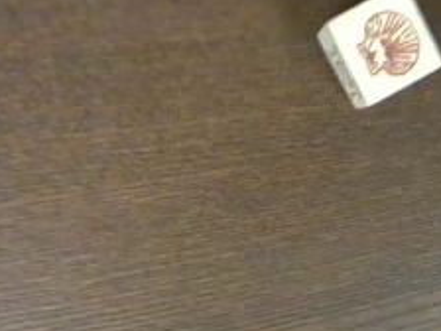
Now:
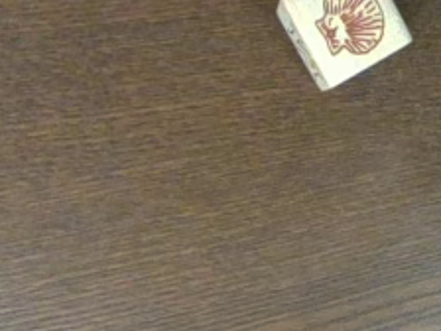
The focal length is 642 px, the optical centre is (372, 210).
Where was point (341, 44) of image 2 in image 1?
[380, 65]
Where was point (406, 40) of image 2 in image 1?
[439, 63]
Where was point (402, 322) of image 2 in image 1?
[425, 327]
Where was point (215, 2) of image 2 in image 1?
[261, 25]
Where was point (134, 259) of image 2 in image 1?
[177, 261]
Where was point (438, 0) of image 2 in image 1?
out of view
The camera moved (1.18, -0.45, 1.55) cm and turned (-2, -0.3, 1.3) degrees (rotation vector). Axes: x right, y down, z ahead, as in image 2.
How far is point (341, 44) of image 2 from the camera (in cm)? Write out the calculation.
Match in image 1: (380, 65)
Lens distortion: small
With the camera's turn undone = (380, 65) rotated by (2, 0.3, -1.3) degrees = (380, 41)
Disparity in x = 380 - 341 = 39 px
Pixels from centre = 380 - 372 = 8 px
Depth = (focal length · move right - pixels from centre · move ahead) / disparity = (642 · 1.18 - 8 · 1.55) / 39 = (757.56 - 12.4) / 39 = 745.16 / 39 = 19.1 cm
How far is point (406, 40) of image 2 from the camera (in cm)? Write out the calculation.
Match in image 1: (439, 63)
Lens distortion: small
With the camera's turn undone = (439, 63) rotated by (2, 0.3, -1.3) degrees = (439, 38)
Disparity in x = 439 - 406 = 33 px
Pixels from centre = 439 - 372 = 67 px
Depth = (focal length · move right - pixels from centre · move ahead) / disparity = (642 · 1.18 - 67 · 1.55) / 33 = (757.56 - 103.85) / 33 = 653.71 / 33 = 19.8 cm
